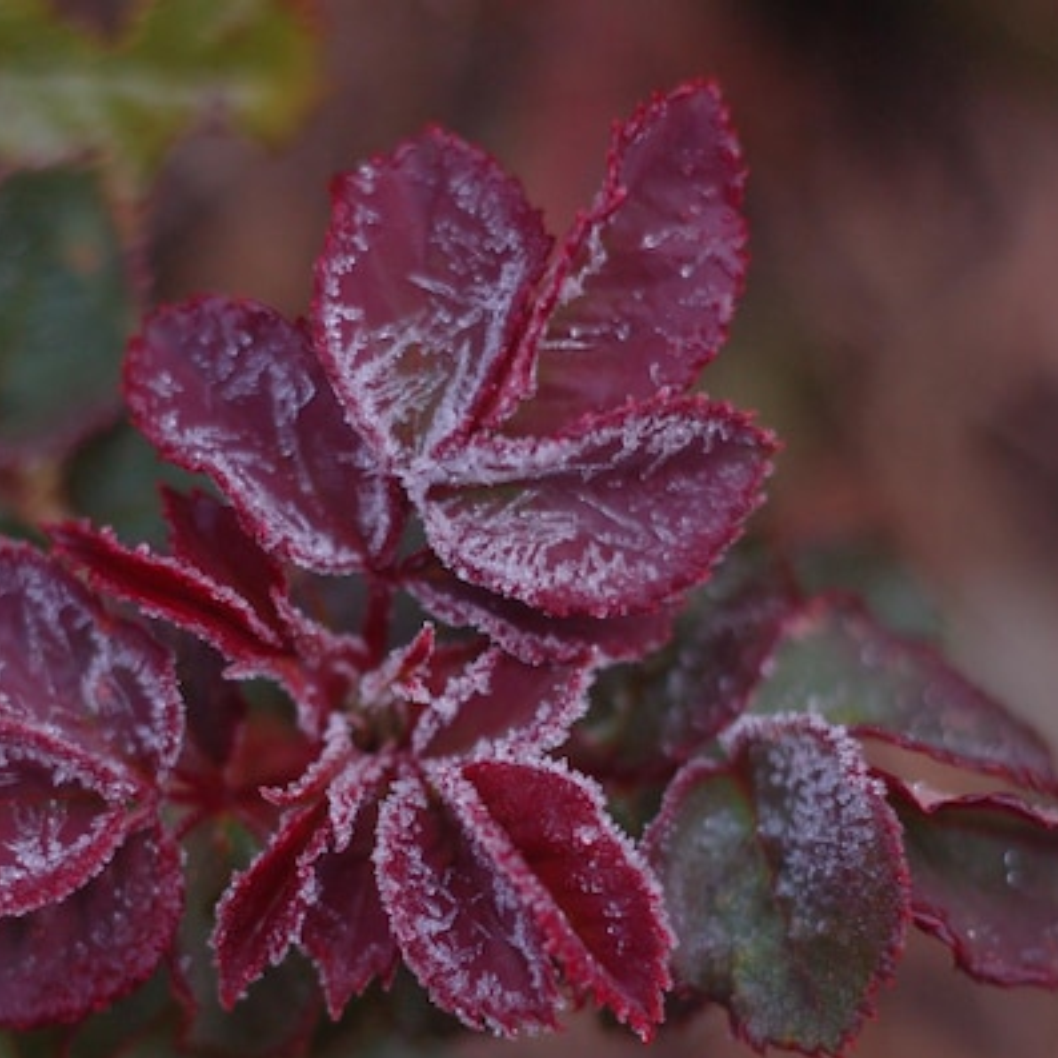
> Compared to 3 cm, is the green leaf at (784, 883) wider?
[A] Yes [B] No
[B] No
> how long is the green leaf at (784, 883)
2.6 cm.
